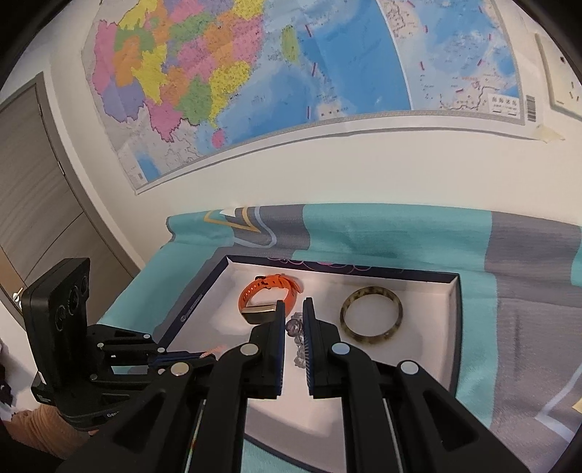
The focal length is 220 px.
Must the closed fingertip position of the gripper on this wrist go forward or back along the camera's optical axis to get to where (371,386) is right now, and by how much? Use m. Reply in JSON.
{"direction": "back", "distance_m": 0.070}

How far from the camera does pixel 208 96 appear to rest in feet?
0.835

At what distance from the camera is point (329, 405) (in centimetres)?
15.1

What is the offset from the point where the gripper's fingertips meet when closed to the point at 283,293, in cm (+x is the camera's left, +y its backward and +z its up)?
(1.1, -13.4, -1.3)

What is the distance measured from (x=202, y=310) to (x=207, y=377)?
0.225 m

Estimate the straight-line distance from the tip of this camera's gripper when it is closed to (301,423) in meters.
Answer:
0.108

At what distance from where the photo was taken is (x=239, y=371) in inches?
2.64

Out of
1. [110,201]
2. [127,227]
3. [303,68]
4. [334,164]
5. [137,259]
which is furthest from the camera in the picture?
[137,259]

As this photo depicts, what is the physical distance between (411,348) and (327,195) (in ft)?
0.713

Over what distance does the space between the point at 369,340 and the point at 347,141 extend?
211 mm

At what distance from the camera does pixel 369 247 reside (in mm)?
285

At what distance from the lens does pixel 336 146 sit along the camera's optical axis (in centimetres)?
24.0

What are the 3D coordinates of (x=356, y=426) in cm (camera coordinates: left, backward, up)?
(-1.7, -4.4, -4.7)

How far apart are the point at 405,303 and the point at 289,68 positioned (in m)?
0.283

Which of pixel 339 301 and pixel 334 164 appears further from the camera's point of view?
pixel 334 164

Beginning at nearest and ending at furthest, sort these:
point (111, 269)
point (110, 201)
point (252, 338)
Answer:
point (252, 338), point (110, 201), point (111, 269)

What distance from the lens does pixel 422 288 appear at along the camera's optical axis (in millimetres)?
191

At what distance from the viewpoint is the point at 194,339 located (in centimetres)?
25.0

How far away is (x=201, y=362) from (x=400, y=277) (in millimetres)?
189

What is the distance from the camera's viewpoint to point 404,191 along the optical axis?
0.235 meters

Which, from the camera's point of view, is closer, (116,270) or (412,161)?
(412,161)

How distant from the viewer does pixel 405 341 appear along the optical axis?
0.553 feet

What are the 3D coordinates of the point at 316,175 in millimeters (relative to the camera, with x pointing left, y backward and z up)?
(-32, -283, 101)

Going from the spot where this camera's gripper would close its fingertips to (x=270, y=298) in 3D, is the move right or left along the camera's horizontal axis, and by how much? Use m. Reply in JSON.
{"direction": "left", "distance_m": 0.027}

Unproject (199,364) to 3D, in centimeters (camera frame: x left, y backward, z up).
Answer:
(3.6, -7.3, -4.3)

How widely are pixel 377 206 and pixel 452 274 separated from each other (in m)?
0.130

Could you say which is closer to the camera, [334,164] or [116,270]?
[334,164]
